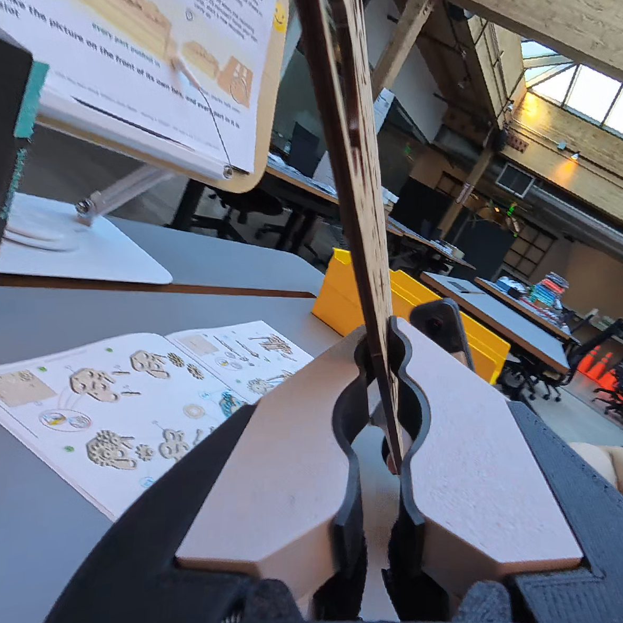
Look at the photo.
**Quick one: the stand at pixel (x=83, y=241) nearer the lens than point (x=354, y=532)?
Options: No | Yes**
No

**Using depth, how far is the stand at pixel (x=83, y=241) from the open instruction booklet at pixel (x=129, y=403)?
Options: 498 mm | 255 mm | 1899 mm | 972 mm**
255 mm

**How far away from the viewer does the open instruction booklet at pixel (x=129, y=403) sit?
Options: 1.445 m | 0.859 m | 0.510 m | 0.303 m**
0.303 m

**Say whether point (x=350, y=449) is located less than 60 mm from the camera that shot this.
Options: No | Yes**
No

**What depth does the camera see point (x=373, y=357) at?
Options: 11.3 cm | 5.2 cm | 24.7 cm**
11.3 cm

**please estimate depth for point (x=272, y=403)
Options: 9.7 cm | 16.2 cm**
9.7 cm

